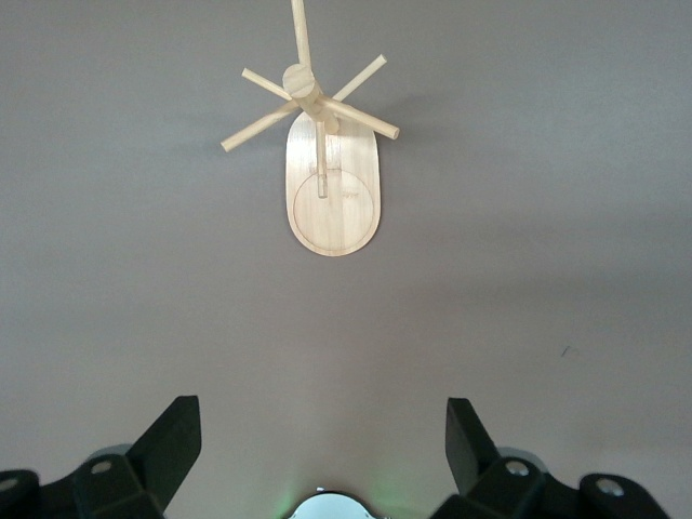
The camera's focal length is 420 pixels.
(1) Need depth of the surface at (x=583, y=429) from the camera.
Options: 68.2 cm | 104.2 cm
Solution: 68.2 cm
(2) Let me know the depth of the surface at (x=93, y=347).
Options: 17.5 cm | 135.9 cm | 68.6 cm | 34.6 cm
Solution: 68.6 cm
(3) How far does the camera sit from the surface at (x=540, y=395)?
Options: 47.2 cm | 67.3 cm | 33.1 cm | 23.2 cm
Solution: 67.3 cm
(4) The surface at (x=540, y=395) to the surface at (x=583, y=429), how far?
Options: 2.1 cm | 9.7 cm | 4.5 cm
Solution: 9.7 cm
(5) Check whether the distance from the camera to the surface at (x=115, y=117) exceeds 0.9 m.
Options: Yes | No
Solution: No
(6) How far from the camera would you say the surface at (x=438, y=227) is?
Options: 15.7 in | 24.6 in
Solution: 24.6 in
